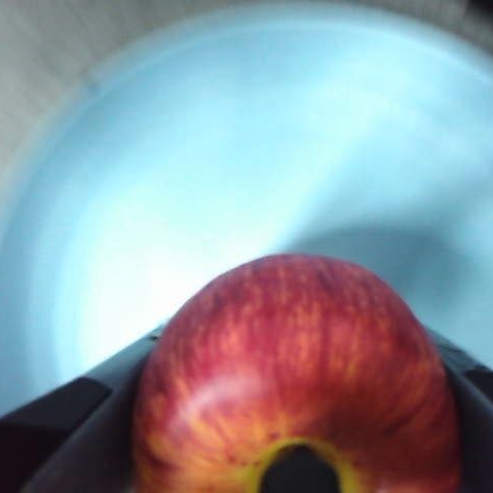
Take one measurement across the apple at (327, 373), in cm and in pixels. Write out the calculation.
Real size: about 6.0 cm
Opposite edges: (142, 373), (445, 373)
Apparent size = 445 - 142 = 303 px
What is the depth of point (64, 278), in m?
0.162
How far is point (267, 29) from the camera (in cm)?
14.3
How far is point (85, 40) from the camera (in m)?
0.173
